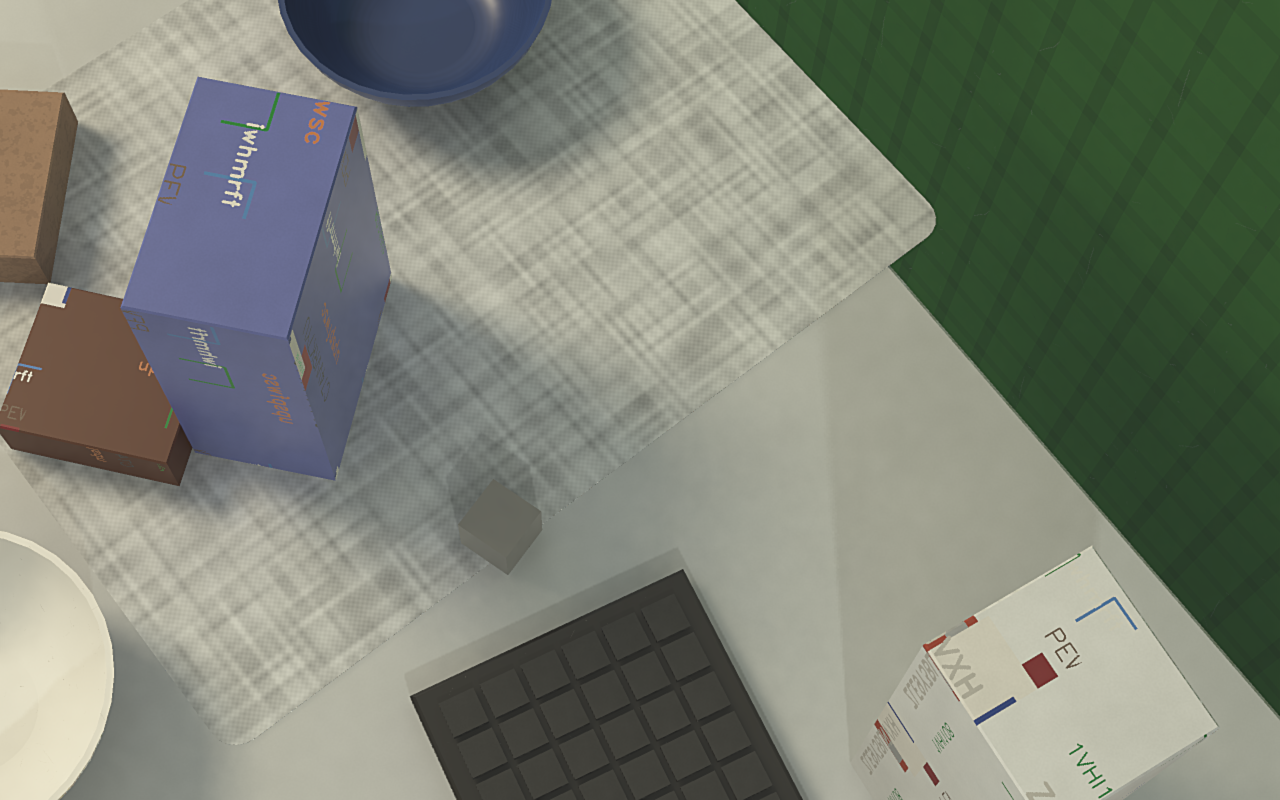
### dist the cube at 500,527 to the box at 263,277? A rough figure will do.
Around 17 centimeters.

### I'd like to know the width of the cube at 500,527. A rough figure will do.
Around 3 centimeters.

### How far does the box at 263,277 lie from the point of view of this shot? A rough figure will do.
Around 74 centimeters.

